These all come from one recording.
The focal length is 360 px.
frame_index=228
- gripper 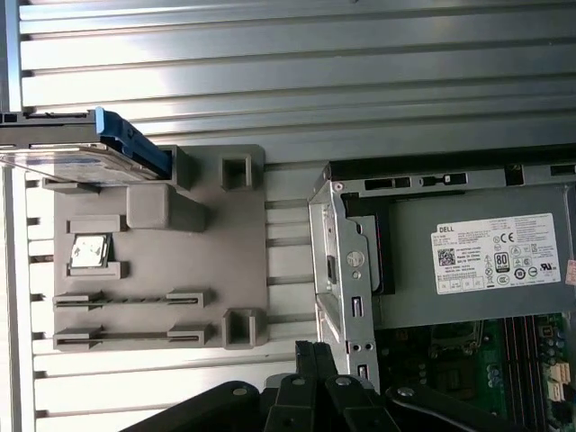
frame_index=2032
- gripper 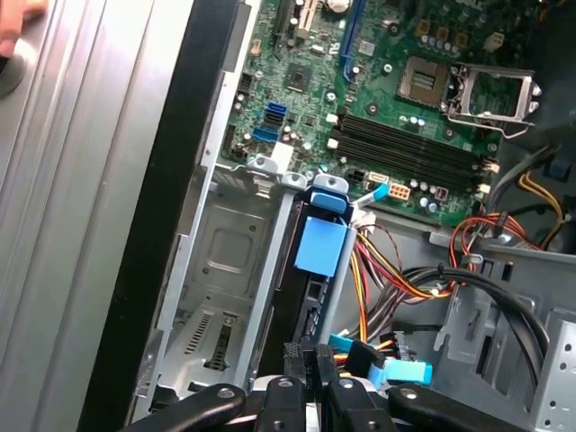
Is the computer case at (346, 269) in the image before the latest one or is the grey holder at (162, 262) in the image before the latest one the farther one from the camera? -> the grey holder
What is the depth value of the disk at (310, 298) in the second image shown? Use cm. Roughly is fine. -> 18 centimetres
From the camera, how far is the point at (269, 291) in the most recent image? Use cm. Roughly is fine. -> 18 centimetres
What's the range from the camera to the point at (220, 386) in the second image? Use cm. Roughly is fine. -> 10 centimetres
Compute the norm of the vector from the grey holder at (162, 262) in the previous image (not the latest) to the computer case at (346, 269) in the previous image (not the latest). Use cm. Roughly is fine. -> 23 centimetres
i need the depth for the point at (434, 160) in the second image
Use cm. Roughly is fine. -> 32 centimetres
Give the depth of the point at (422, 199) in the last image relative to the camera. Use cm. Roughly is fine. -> 32 centimetres
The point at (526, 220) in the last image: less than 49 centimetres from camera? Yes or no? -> yes
